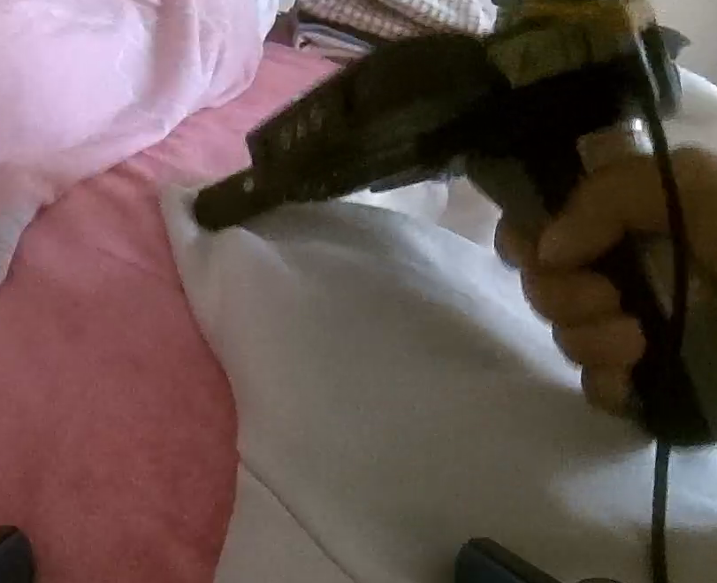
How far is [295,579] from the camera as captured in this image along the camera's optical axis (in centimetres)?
12.6

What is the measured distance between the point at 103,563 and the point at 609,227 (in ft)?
0.490

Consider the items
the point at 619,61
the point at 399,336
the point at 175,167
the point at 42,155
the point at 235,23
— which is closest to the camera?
the point at 619,61

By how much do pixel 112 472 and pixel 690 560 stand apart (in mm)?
150

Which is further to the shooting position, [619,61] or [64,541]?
[619,61]

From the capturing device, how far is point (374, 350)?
7.02 inches

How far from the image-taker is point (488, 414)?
171 mm

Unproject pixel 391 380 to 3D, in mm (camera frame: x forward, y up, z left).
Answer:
(172, -23, -9)

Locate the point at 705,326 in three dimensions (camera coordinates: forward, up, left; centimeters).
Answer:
(16.4, -0.6, -9.6)

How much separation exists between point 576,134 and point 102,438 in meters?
0.151

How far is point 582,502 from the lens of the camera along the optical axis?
0.518 ft

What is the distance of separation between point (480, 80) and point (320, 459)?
0.336 ft

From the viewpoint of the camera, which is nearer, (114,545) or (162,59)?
(114,545)

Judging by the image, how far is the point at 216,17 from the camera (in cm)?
40.6

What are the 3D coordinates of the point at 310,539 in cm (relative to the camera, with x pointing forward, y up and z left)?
(13.5, -5.3, 0.9)

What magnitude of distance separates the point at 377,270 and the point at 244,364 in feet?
0.171

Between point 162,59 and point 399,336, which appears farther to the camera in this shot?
point 162,59

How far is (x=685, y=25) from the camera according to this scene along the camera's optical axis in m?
1.546

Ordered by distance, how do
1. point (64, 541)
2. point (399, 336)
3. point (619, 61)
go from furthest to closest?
point (399, 336), point (619, 61), point (64, 541)

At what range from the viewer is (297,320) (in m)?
0.183

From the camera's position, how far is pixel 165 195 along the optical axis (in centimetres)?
25.4

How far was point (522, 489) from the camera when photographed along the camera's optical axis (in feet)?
0.516

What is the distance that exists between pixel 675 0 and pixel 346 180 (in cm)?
176.1
